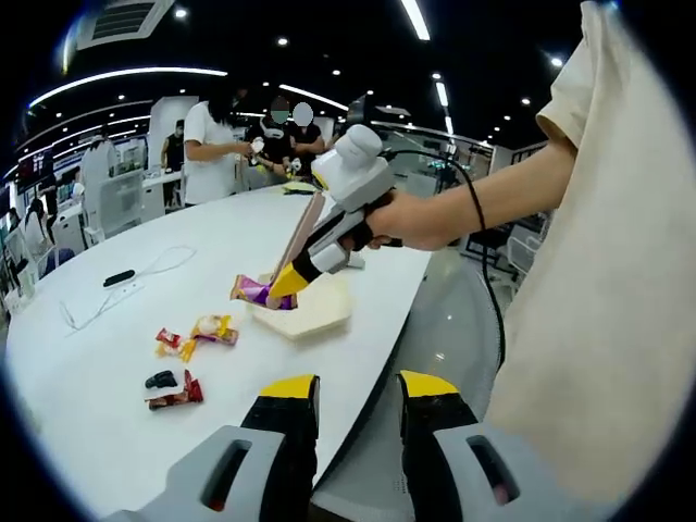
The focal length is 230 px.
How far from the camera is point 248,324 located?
38.5 centimetres

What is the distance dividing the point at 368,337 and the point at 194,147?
1.22 m

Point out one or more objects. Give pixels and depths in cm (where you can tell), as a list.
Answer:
- red packet (191,392): 22.4 cm
- white tabletop (109,359)
- purple snack packet (255,290): 25.1 cm
- cream hexagonal container (307,313): 43.4 cm

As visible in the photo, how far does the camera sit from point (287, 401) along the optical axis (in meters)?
0.08

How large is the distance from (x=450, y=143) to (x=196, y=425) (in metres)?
6.17

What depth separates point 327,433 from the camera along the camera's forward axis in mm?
237

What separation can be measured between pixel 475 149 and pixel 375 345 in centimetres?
603.1

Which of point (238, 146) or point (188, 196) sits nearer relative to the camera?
point (238, 146)

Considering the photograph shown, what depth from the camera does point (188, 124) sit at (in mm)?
802

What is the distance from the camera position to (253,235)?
0.73 metres

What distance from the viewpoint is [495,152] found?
4495mm

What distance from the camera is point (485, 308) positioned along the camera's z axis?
299 mm

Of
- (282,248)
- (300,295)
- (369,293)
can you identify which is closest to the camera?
(300,295)

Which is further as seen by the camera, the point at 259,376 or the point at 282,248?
the point at 282,248

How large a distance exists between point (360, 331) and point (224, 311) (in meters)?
0.27

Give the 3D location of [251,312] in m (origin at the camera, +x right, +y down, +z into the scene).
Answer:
(-0.187, 0.084, 0.390)

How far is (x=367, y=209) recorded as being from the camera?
0.737 feet

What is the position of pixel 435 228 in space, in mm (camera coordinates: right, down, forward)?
(86, -40, 228)
